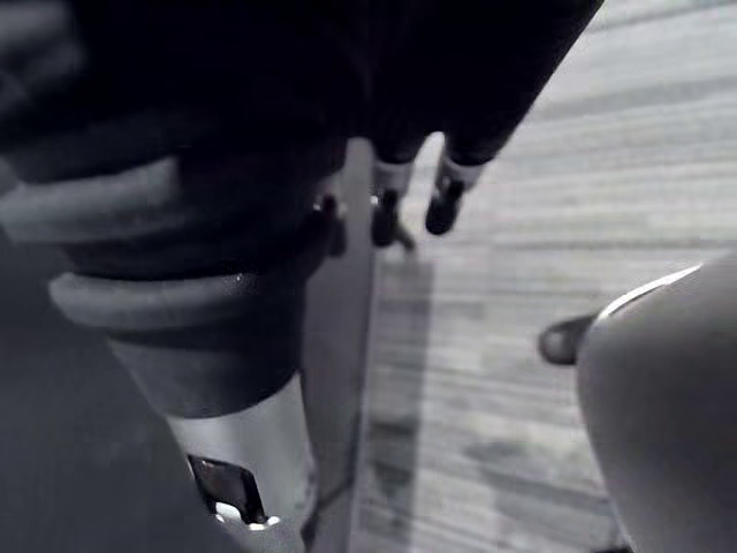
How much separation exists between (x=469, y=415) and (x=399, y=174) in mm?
560

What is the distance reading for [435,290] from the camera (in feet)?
2.136

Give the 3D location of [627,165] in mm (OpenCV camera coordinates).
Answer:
(419, -194, 541)

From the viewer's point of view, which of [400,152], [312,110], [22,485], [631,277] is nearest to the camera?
[312,110]

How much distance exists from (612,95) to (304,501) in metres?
0.732

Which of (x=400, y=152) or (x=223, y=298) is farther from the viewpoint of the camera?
(x=400, y=152)

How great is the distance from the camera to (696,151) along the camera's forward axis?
50.4 cm

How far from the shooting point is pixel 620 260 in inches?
20.95

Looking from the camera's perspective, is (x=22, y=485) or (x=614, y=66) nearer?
(x=22, y=485)

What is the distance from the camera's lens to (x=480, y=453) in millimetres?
590

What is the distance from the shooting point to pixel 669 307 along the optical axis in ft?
0.313

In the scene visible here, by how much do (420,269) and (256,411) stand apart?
613mm

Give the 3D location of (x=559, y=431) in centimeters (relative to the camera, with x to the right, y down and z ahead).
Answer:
(31.4, 22.2, 54.4)

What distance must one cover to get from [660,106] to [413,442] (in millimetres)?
680

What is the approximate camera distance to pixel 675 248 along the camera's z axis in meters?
0.505

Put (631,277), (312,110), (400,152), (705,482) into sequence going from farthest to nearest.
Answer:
(631,277)
(400,152)
(705,482)
(312,110)

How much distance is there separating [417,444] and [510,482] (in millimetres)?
160

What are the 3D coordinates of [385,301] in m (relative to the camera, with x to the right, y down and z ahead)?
(0.053, 0.023, 0.695)

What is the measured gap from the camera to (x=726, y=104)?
0.491 metres

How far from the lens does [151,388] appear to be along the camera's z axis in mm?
72

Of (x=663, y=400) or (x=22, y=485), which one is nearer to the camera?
(x=663, y=400)

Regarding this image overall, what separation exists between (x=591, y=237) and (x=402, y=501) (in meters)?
0.561

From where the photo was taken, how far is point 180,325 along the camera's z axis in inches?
2.37
